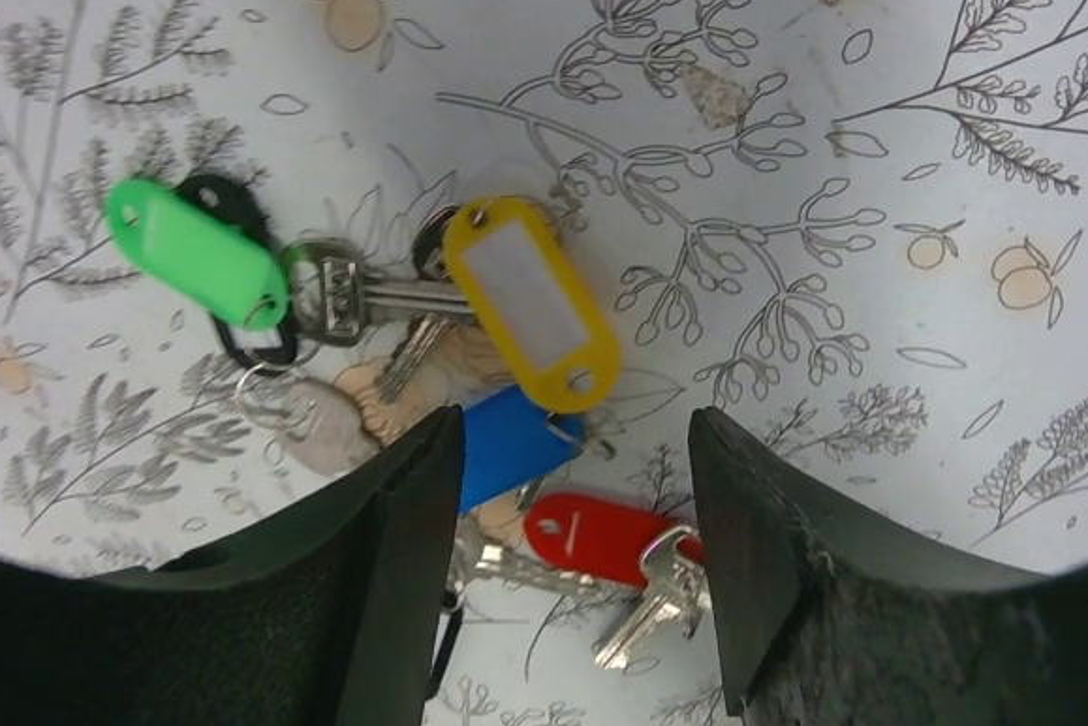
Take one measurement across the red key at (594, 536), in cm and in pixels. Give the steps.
True span ≈ 3.0 cm
Opposite edges: (525, 519), (643, 549)
Apparent span = √((643 − 525)² + (549 − 519)²) = 122 px
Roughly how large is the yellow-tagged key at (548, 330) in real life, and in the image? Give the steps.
True span ≈ 4.8 cm
Opposite edges: (473, 204), (593, 406)
Apparent span = √((593 − 473)² + (406 − 204)²) = 235 px
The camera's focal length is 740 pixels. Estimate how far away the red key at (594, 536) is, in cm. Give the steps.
Depth = focal length × true span ÷ apparent span = 740 × 3.0 ÷ 122 = 18.2 cm
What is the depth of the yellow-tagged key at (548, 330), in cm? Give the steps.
Depth = focal length × true span ÷ apparent span = 740 × 4.8 ÷ 235 = 15.1 cm
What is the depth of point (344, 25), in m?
0.145
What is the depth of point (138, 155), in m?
0.163
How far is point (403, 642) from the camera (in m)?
0.100
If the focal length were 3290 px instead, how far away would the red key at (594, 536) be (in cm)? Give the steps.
Depth = focal length × true span ÷ apparent span = 3290 × 3.0 ÷ 122 = 80.9 cm
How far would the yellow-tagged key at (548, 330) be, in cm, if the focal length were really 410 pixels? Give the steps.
Depth = focal length × true span ÷ apparent span = 410 × 4.8 ÷ 235 = 8.4 cm
